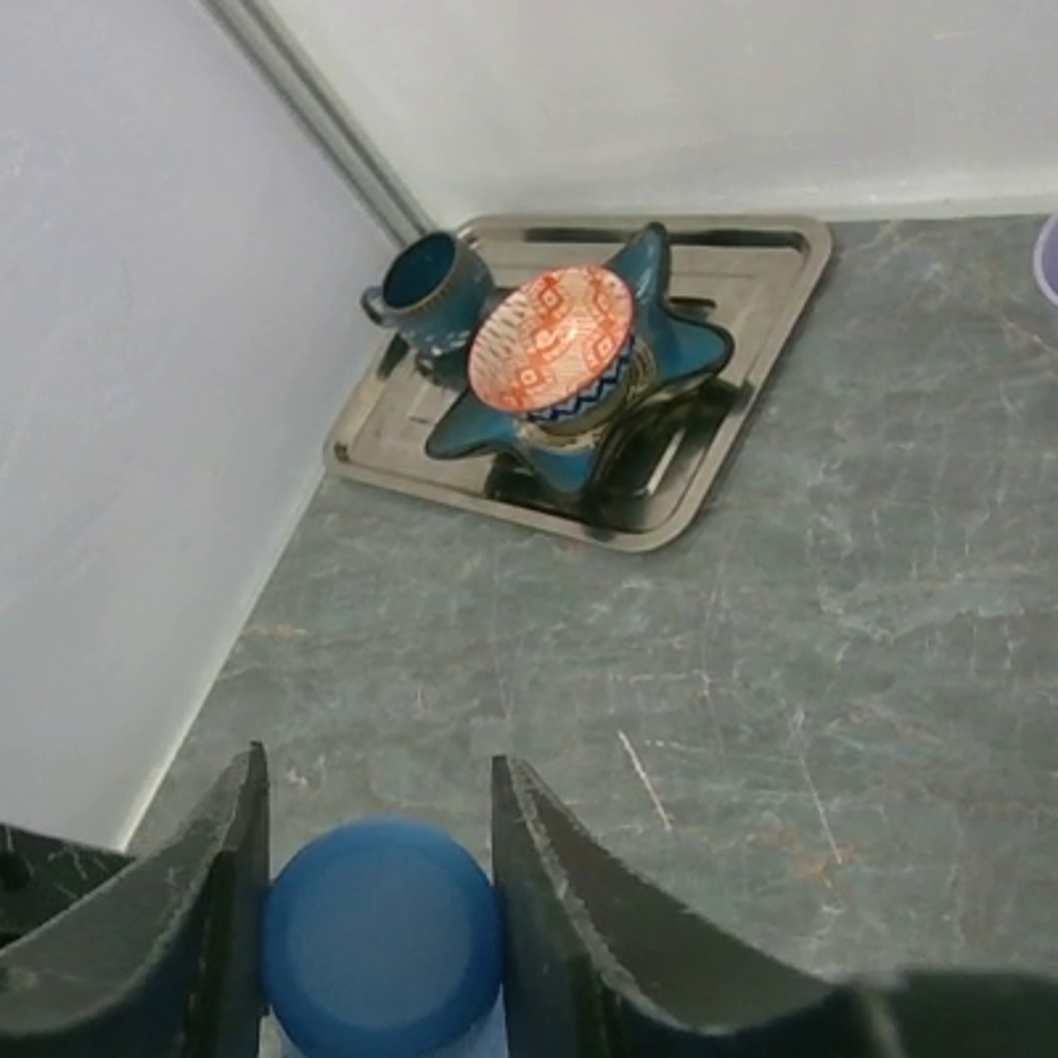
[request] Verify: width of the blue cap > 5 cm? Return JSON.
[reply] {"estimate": false}
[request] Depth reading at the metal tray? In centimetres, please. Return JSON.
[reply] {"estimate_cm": 69.3}
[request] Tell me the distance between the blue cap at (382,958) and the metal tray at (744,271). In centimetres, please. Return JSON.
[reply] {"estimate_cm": 67.6}
